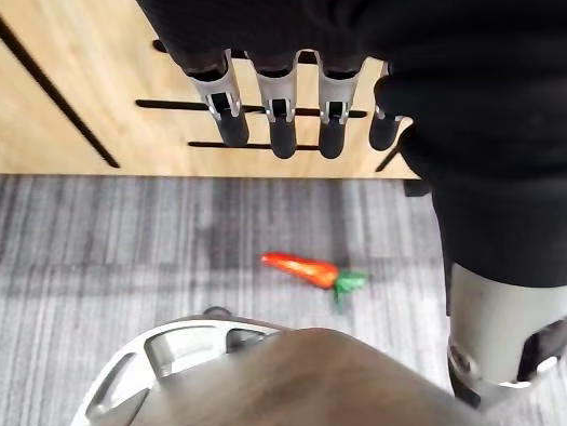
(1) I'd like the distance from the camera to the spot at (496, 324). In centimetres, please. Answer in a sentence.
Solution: The scene depth at the spot at (496, 324) is 7.8 cm.
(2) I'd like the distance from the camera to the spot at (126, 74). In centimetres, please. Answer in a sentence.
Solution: The scene depth at the spot at (126, 74) is 36.4 cm.
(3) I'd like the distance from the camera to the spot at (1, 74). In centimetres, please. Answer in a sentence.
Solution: The scene depth at the spot at (1, 74) is 36.7 cm.
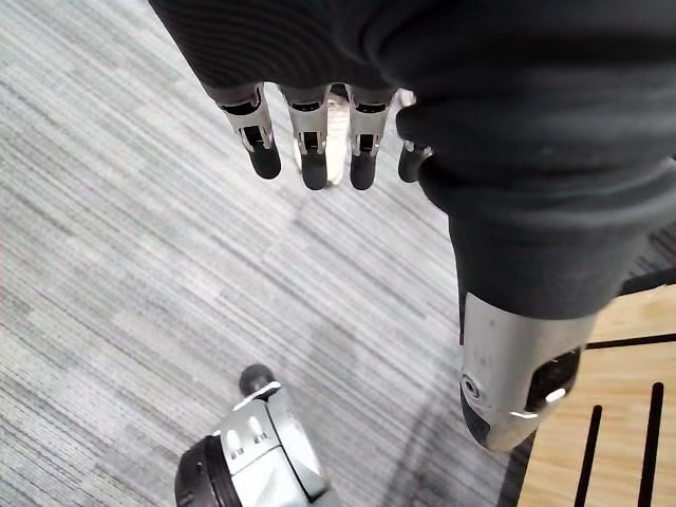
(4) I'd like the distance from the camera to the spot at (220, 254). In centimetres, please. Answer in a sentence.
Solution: The scene depth at the spot at (220, 254) is 62.2 cm.
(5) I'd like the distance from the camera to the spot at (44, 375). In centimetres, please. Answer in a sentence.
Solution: The scene depth at the spot at (44, 375) is 48.1 cm.
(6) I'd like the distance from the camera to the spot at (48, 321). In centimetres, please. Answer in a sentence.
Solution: The scene depth at the spot at (48, 321) is 50.4 cm.
